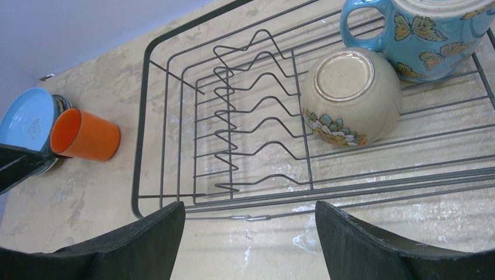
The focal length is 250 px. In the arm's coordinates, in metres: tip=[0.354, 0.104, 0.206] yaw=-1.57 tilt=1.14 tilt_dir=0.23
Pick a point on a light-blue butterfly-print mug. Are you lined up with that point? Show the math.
Light-blue butterfly-print mug: pixel (435, 29)
Going straight down, the gripper lands at: (319, 220)
Gap right in the image: about 0.132 m
Gap up in the image: about 0.136 m
Image right, in the arm's axes = (cos(yaw), sin(yaw)) = (cos(-1.57), sin(-1.57)) = (0.001, -1.000)
Image up, in the arm's axes = (-sin(yaw), cos(yaw)) = (1.000, 0.001)
Move = gap right * image right + gap up * image up = 0.132 * (0.001, -1.000) + 0.136 * (1.000, 0.001) = (0.136, -0.132) m
Target = tip + move = (0.354, 0.104) + (0.136, -0.132) = (0.490, -0.028) m
Distance to move = sqrt(0.136^2 + (-0.132)^2) = 0.190 m
Lined up (within 0.02 m)? 0.190 >= 0.02, so no
